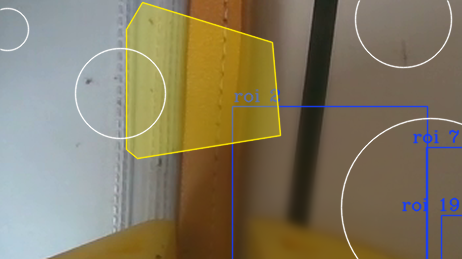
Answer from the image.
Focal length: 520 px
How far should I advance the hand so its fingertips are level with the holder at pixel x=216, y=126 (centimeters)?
~0.7 cm.
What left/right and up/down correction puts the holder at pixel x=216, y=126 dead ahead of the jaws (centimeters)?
Right: 0.0 cm and up: 2.0 cm.
